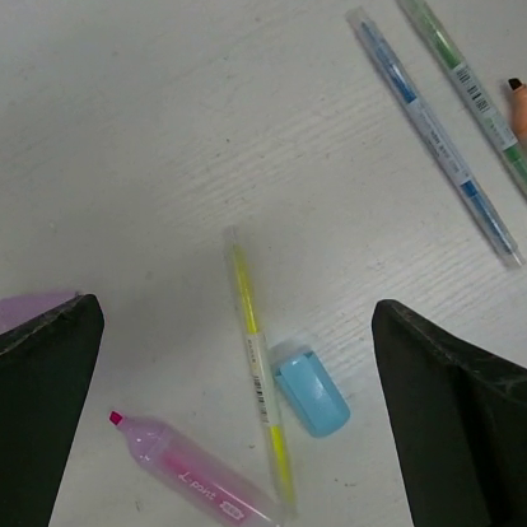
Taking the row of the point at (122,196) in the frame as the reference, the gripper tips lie below it.
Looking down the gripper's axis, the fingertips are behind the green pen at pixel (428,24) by 6.6 inches.
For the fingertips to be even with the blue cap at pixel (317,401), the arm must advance 0.7 inches.
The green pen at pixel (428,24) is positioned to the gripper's right.
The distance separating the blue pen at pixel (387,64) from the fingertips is 6.6 inches.
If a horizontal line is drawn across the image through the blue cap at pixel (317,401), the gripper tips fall above it.
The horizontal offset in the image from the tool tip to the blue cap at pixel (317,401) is 1.5 inches to the right.
